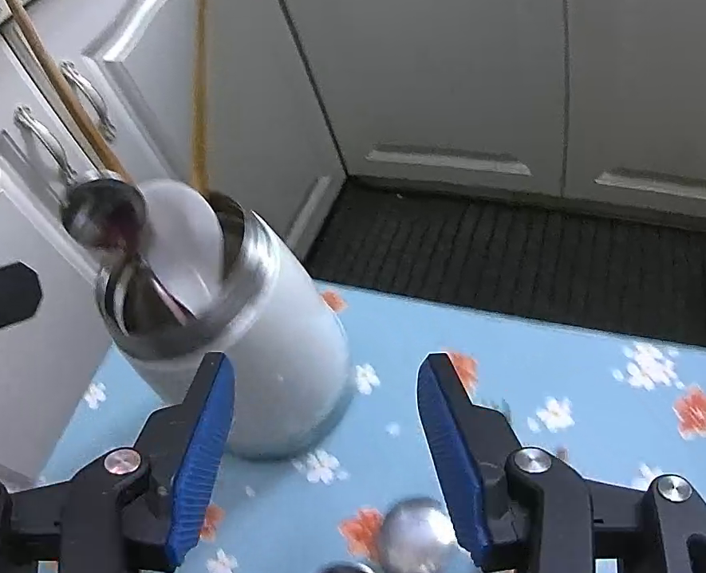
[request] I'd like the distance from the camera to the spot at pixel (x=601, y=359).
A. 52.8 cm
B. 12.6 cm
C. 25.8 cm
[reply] C
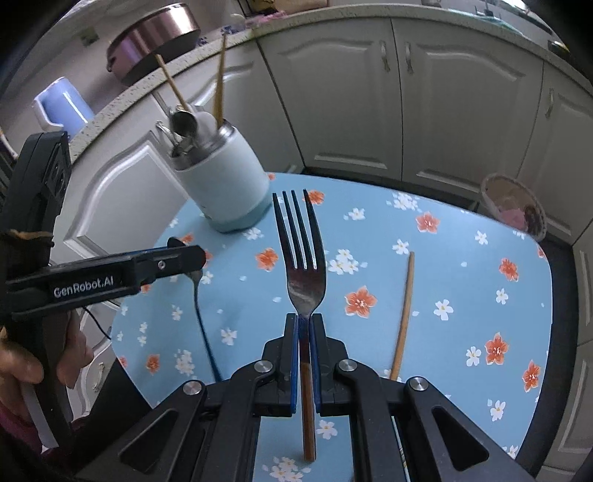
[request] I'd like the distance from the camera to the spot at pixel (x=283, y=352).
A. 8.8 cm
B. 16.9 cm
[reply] A
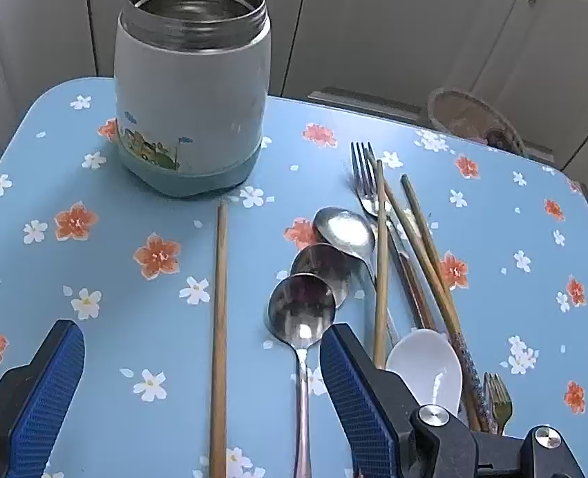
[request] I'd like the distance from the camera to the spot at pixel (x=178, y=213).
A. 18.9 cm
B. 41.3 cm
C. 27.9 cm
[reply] C
